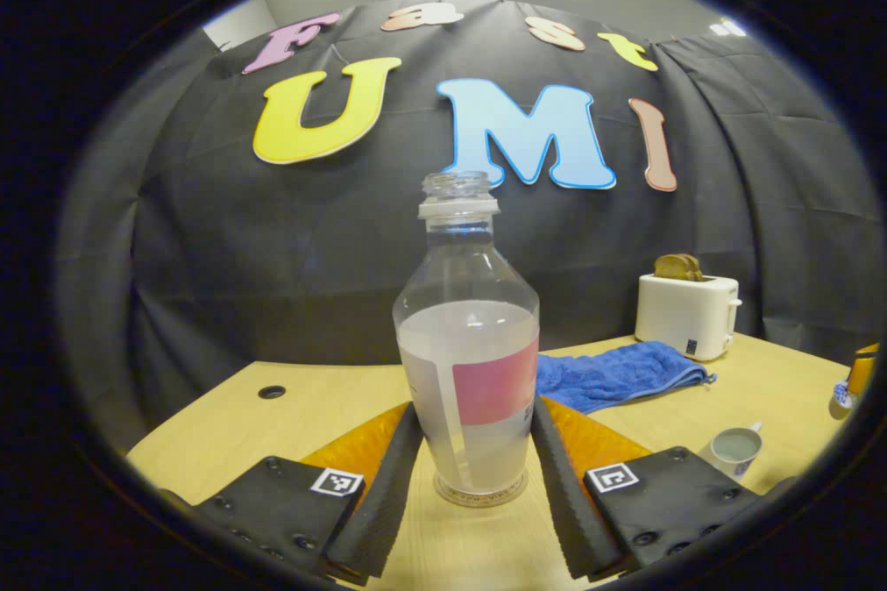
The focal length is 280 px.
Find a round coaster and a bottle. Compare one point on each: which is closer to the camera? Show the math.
Round coaster: pixel (460, 495), depth ≈ 13.5 cm
Bottle: pixel (468, 304), depth ≈ 9.4 cm
Depths: 9.4 < 13.5
Answer: bottle
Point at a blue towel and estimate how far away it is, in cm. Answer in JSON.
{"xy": [643, 368], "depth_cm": 36.2}
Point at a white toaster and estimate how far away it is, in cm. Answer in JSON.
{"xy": [686, 309], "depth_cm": 39.5}
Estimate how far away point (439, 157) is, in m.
0.49
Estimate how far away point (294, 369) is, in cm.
50.5
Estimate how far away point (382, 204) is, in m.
0.49
